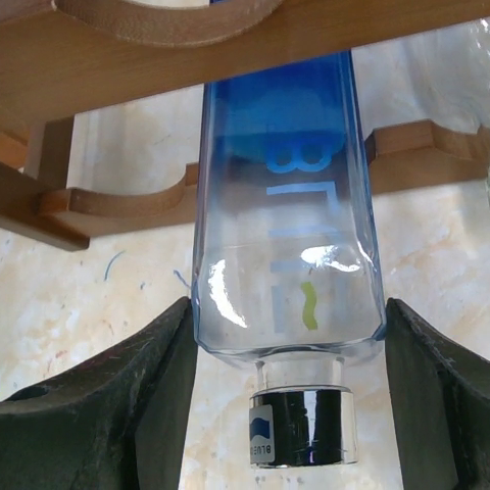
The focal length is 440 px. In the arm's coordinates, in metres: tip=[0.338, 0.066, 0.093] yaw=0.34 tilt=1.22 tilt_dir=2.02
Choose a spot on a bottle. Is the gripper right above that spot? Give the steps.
Bottle: pixel (287, 280)
Going straight down, the gripper lands at: (295, 308)
Error right in the picture ≈ 0.003 m
Error up in the picture ≈ 0.005 m
Picture right, in the arm's axes = (cos(yaw), sin(yaw)) = (cos(0.34), sin(0.34)) = (0.943, 0.333)
Picture up, in the arm's axes = (-sin(yaw), cos(yaw)) = (-0.333, 0.943)
Move = error right * picture right + error up * picture up = 0.003 * (0.943, 0.333) + 0.005 * (-0.333, 0.943) = (0.001, 0.006) m
New position = tip + move = (0.338, 0.066) + (0.001, 0.006) = (0.339, 0.072) m
Distance to move = sqrt(0.001^2 + 0.006^2) = 0.006 m
Lined up (within 0.02 m)? 0.006 < 0.02, so yes
